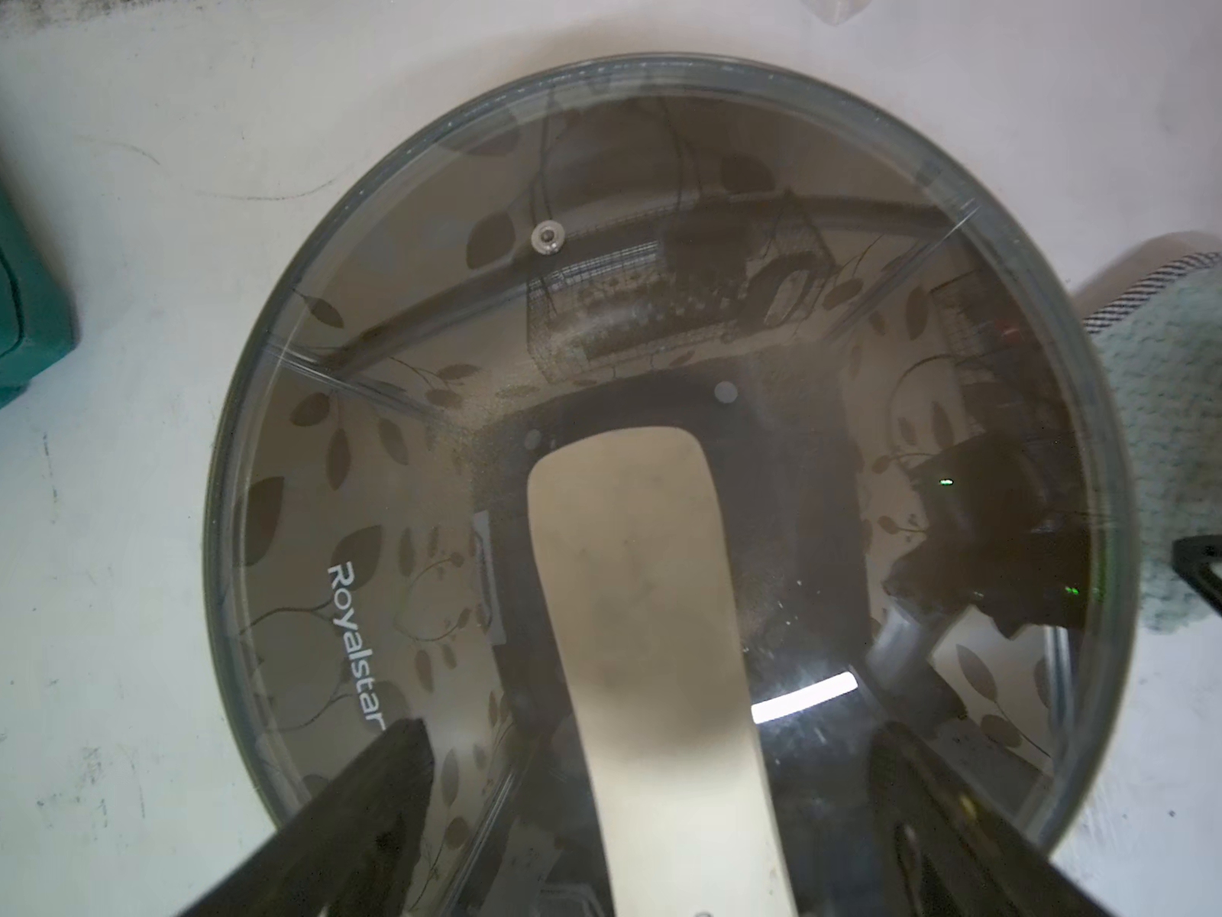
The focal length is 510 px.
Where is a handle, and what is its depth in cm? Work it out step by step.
Pixel: (635, 595)
Edges: (569, 698), (744, 665)
Apparent span = sqrt((744 - 569)^2 + (698 - 665)^2) = 178 px
Actual span ≈ 3.9 cm
Depth = focal length * actual span / apparent span = 510 * 3.9 / 178 = 11.2 cm
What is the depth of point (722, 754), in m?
0.114
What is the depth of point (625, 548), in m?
0.110
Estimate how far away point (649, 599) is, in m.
0.110
